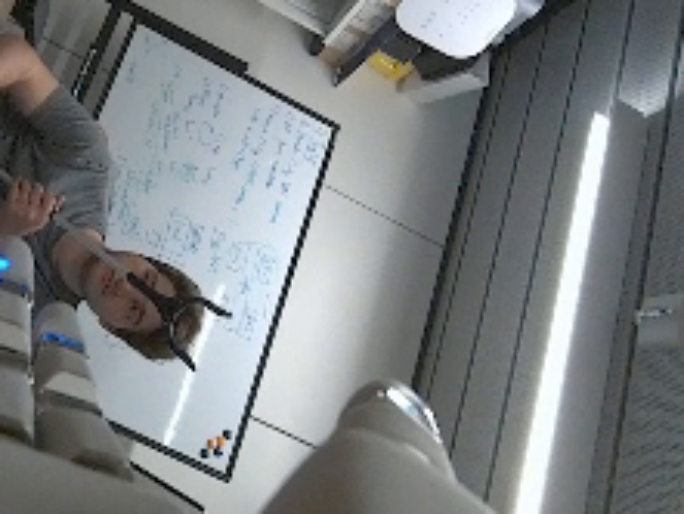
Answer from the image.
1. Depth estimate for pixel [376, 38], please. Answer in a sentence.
The depth of pixel [376, 38] is 3.16 meters.
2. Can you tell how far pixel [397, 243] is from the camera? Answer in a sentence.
The range from the camera to pixel [397, 243] is 3.26 meters.
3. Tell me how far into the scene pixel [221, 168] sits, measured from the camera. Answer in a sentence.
The camera's distance to pixel [221, 168] comes out to 2.42 meters.
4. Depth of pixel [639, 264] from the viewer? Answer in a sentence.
The estimated depth of pixel [639, 264] from the camera is 2.42 meters.
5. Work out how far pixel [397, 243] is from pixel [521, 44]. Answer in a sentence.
In the real scene, pixel [397, 243] and pixel [521, 44] are separated by 1.04 meters, point to point.
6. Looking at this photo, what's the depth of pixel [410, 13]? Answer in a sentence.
In this image, the depth of pixel [410, 13] is roughly 2.70 meters.
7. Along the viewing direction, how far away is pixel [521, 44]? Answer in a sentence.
Pixel [521, 44] is at a depth of 3.55 meters.
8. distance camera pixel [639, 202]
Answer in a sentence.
The z-distance from the camera to pixel [639, 202] is 2.54 meters.
